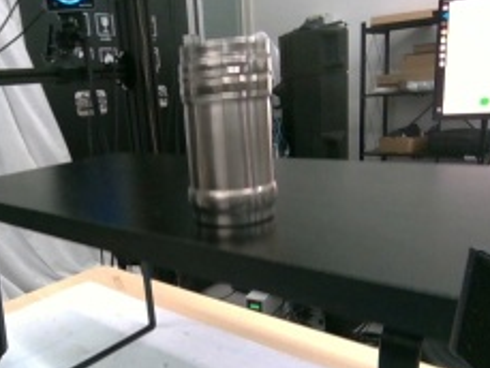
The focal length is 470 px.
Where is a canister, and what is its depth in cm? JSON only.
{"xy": [227, 135], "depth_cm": 19.8}
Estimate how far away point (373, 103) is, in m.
3.18
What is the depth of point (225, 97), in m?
0.19
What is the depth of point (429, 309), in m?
0.13
